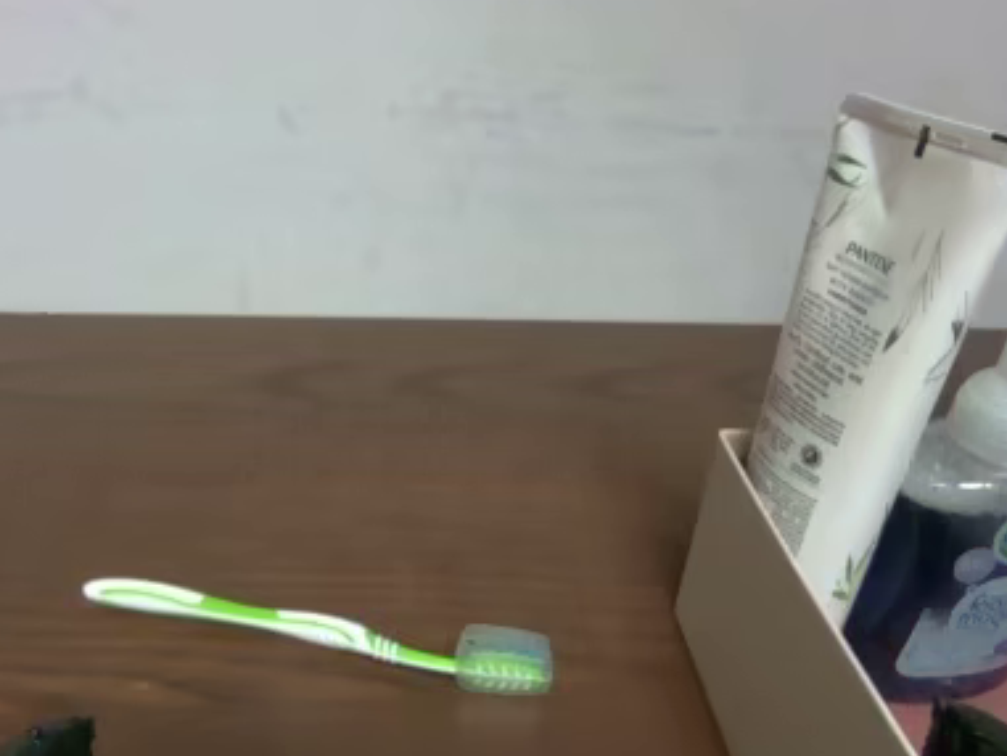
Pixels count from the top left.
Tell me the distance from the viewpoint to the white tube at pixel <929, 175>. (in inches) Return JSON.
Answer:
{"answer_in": 9.3}
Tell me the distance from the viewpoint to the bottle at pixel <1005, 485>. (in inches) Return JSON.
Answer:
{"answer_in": 11.1}
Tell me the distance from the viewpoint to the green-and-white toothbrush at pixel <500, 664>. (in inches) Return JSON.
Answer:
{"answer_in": 12.5}
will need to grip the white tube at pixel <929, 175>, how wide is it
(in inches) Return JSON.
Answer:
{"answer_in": 2.1}
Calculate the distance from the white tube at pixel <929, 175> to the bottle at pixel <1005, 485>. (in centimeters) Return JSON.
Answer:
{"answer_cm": 11.0}
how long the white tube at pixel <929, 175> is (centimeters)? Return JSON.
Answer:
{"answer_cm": 12.9}
